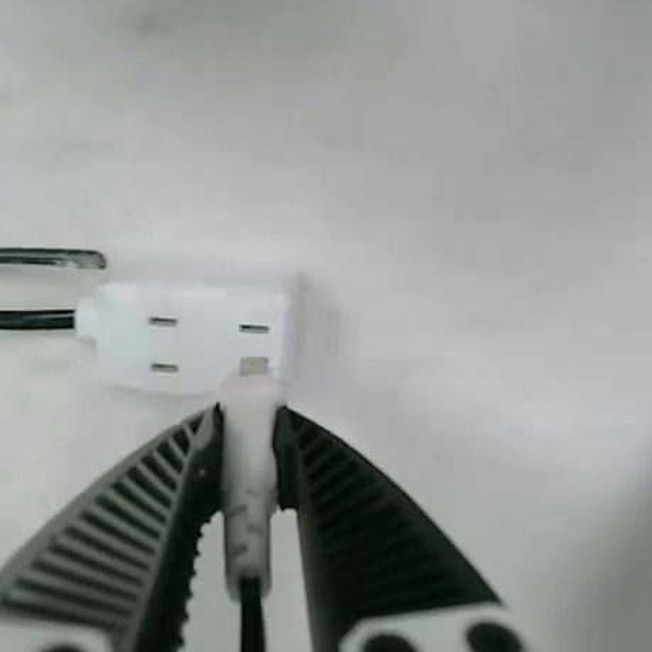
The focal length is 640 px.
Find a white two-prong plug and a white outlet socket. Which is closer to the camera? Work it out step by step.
White two-prong plug: at (246, 459), depth ≈ 12.2 cm
White outlet socket: at (192, 335), depth ≈ 16.3 cm
Compare the depths: 12.2 < 16.3
Closer: white two-prong plug
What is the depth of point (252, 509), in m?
0.117
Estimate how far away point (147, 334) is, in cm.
16.6
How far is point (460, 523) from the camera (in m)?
0.198
